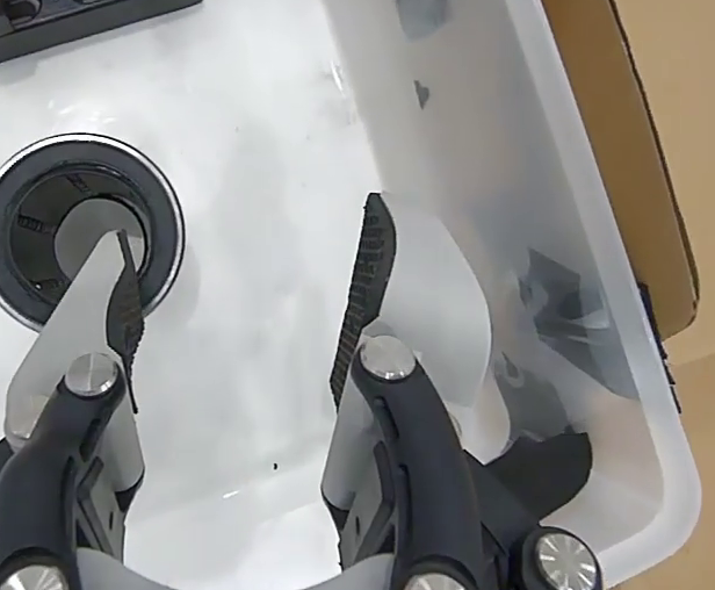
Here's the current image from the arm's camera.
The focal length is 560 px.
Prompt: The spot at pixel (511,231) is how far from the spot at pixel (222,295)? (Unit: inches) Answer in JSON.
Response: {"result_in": 4.1}

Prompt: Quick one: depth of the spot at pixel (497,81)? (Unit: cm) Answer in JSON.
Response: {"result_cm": 16.6}

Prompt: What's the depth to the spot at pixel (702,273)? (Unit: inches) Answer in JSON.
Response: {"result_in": 7.5}

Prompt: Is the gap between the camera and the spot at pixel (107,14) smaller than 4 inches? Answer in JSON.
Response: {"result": false}

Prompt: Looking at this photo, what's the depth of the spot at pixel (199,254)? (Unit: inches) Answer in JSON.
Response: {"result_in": 8.0}

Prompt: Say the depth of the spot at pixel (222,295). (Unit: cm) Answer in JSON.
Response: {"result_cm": 20.7}

